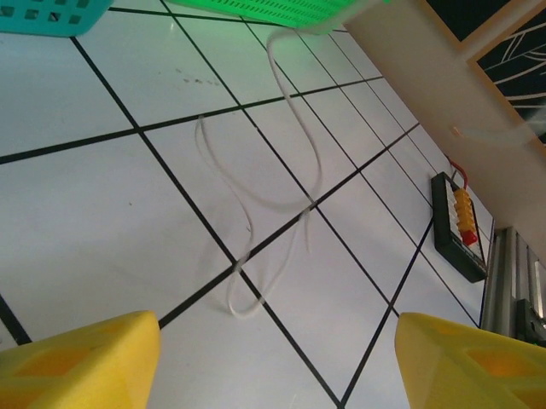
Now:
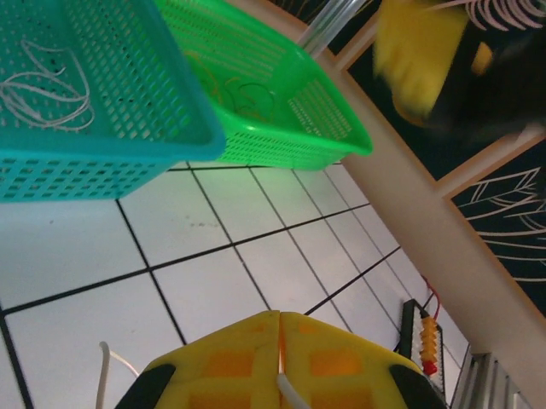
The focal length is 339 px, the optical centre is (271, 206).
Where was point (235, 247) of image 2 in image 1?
[244, 110]
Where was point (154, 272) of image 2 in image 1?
[146, 133]
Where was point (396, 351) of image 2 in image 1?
[432, 224]
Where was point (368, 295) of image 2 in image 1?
[396, 169]
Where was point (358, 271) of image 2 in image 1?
[383, 145]
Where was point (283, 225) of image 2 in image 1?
[296, 90]
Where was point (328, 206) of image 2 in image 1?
[341, 75]
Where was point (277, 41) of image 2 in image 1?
out of view
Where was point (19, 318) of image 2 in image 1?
out of view
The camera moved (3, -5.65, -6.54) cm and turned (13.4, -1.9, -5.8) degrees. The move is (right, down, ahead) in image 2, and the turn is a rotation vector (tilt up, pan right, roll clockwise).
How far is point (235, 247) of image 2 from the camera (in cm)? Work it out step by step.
Same point in image 1: (244, 110)
Lens distortion: small
With the camera's turn undone = (244, 110) rotated by (-13.4, 1.9, 5.8) degrees = (262, 190)
Disparity in y = 190 - 247 = -57 px
Pixels from centre = 190 - 206 = -16 px
Depth = (focal length * move down - pixels from centre * move ahead) / disparity = (339 * (-5.65) - (-16) * (-6.54)) / (-57) = (-1915.35 - 104.64) / (-57) = -2019.99 / (-57) = 35.4 cm
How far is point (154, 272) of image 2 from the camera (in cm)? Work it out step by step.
Same point in image 1: (146, 133)
Lens distortion: small
With the camera's turn undone = (146, 133) rotated by (-13.4, 1.9, 5.8) degrees = (165, 202)
Disparity in y = 202 - 272 = -70 px
Pixels from centre = 202 - 206 = -4 px
Depth = (focal length * move down - pixels from centre * move ahead) / disparity = (339 * (-5.65) - (-4) * (-6.54)) / (-70) = (-1915.35 - 26.16) / (-70) = -1941.51 / (-70) = 27.7 cm
